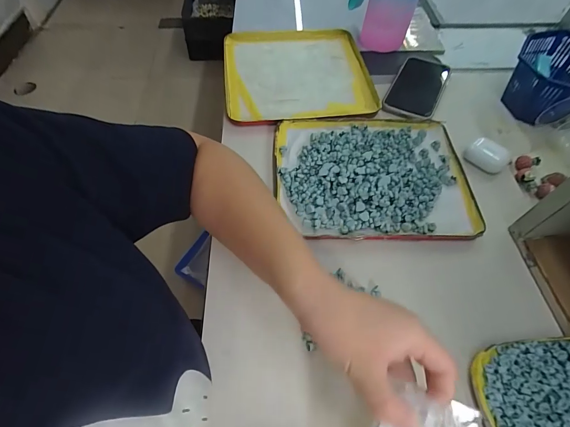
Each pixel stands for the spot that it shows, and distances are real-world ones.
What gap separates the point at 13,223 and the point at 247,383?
23.5cm

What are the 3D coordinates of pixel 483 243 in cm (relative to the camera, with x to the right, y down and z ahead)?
(23.4, 3.5, 40.7)

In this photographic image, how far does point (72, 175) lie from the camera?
0.212 m

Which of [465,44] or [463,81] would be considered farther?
[465,44]

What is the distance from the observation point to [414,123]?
50.9 centimetres

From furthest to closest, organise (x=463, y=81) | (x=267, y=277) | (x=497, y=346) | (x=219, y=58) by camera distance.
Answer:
1. (x=219, y=58)
2. (x=463, y=81)
3. (x=497, y=346)
4. (x=267, y=277)

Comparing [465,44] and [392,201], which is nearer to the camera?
[392,201]

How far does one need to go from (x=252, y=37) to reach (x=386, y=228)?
46.2 cm

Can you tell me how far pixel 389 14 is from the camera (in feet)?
1.899

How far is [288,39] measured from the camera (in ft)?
2.172

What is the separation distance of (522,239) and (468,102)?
0.321 metres

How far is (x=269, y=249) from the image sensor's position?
271 millimetres

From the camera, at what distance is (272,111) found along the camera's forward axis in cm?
54.4

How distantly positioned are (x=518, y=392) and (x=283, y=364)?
0.680 feet

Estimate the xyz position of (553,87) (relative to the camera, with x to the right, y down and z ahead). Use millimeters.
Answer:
(379, -178, 494)

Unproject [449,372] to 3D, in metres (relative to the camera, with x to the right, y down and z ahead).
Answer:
(0.114, 0.111, 0.237)

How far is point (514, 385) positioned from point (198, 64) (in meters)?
2.552

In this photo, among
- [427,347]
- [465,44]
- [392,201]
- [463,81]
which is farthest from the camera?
[465,44]

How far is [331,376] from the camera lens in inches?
12.41

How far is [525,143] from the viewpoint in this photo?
0.522m

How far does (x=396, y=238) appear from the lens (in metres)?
0.397

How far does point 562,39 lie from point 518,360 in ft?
1.798

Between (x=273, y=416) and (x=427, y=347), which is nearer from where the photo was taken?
(x=427, y=347)
